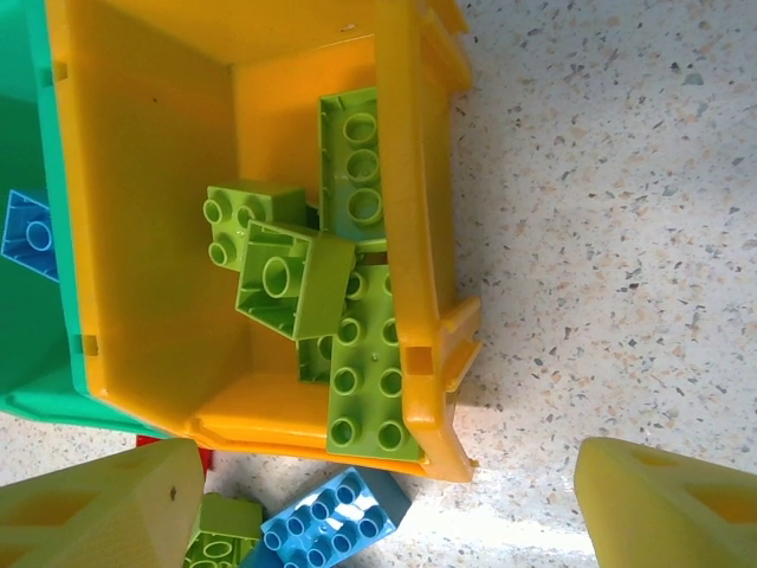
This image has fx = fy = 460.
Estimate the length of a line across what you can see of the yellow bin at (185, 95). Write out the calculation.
Physical size ≈ 13.0 cm
Edge pixels: (75, 240), (453, 240)
Apparent size = 453 − 75 = 378 px
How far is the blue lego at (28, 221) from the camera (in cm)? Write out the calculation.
Physical size ≈ 3.3 cm
Edge pixels: (28, 194), (28, 268)
Apparent size = 268 − 194 = 74 px
Depth = focal length × physical size ÷ apparent size = 460 × 3.3 ÷ 74 = 20.5 cm
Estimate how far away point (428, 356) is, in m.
0.12
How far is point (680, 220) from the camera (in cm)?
15.4
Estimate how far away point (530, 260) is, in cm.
17.4
